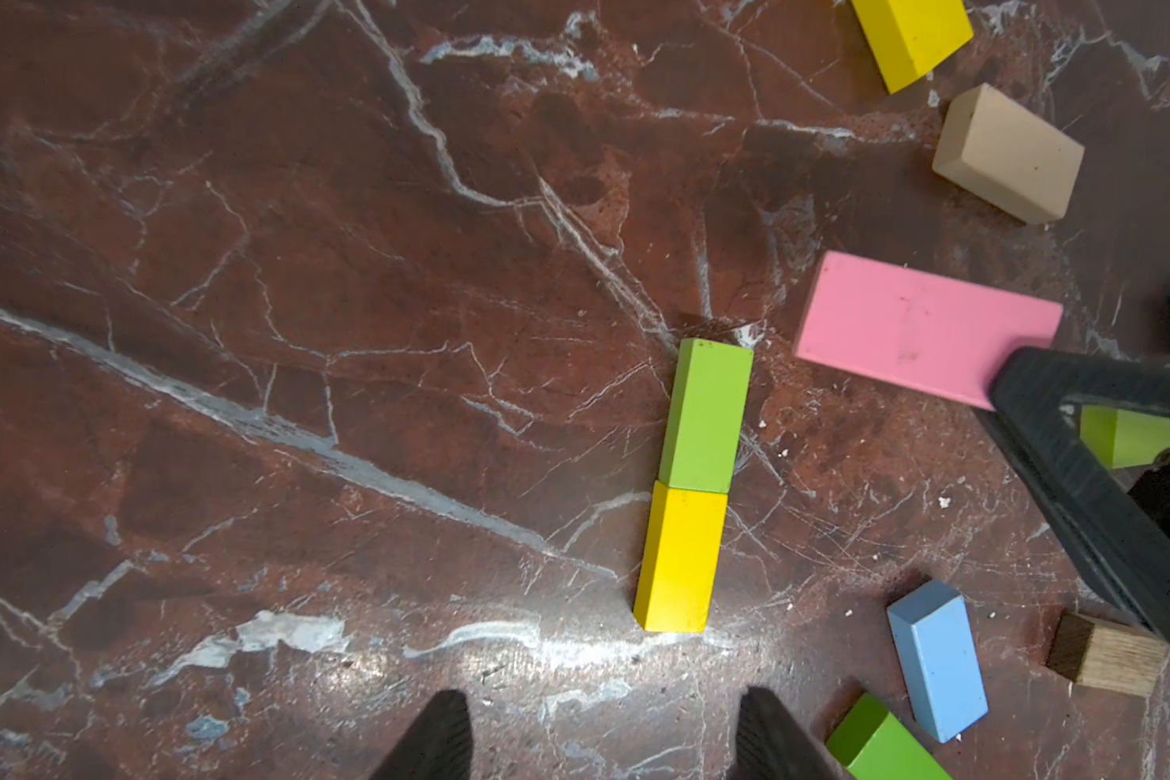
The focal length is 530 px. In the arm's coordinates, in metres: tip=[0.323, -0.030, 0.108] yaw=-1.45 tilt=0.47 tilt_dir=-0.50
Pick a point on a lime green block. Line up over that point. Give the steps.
Lime green block: pixel (707, 417)
Where the gripper would land: (525, 543)
Error right in the image ≈ 0.062 m
Error up in the image ≈ 0.042 m
Image right, in the arm's axes = (cos(yaw), sin(yaw)) = (cos(-1.45), sin(-1.45)) = (0.121, -0.993)
Image up, in the arm's axes = (-sin(yaw), cos(yaw)) = (0.993, 0.121)
Move = error right × image right + error up × image up = 0.062 × (0.121, -0.993) + 0.042 × (0.993, 0.121) = (0.049, -0.056) m
Target = tip + move = (0.323, -0.030) + (0.049, -0.056) = (0.372, -0.086) m
Distance to move = √(0.049² + (-0.056)²) = 0.074 m
Lined up to begin with (within 0.02 m)? 0.074 ≥ 0.02, so no
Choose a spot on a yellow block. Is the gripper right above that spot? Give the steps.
Yellow block: pixel (678, 555)
Where the gripper would land: (525, 543)
Error right in the image ≈ 0.053 m
Error up in the image ≈ -0.004 m
Image right, in the arm's axes = (cos(yaw), sin(yaw)) = (cos(-1.45), sin(-1.45)) = (0.121, -0.993)
Image up, in the arm's axes = (-sin(yaw), cos(yaw)) = (0.993, 0.121)
Move = error right × image right + error up × image up = 0.053 × (0.121, -0.993) + (-0.004) × (0.993, 0.121) = (0.002, -0.053) m
Target = tip + move = (0.323, -0.030) + (0.002, -0.053) = (0.325, -0.083) m
Distance to move = √(0.002² + (-0.053)²) = 0.053 m
Lined up (within 0.02 m)? 0.053 ≥ 0.02, so no
